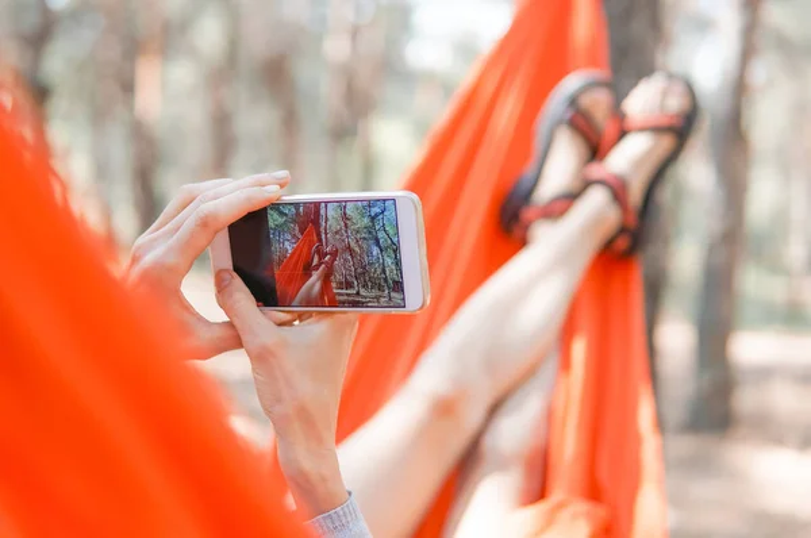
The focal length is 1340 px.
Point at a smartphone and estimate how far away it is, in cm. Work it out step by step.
Position in the image: (331, 252)
Edge pixels: (210, 249), (423, 254)
Apparent size = sqrt((423 - 210)^2 + (254 - 249)^2) = 213 px
True size ≈ 13.8 cm
Depth = focal length * true size / apparent size = 1340 * 13.8 / 213 = 86.8 cm
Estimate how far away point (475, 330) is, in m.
1.238
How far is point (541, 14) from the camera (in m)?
1.577
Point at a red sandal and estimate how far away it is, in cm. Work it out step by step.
Position in the image: (619, 184)
Edge pixels: (606, 249), (685, 80)
Apparent size = sqrt((685 - 606)^2 + (249 - 80)^2) = 187 px
True size ≈ 20.3 cm
Depth = focal length * true size / apparent size = 1340 * 20.3 / 187 = 145.5 cm
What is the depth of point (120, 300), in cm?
62.4
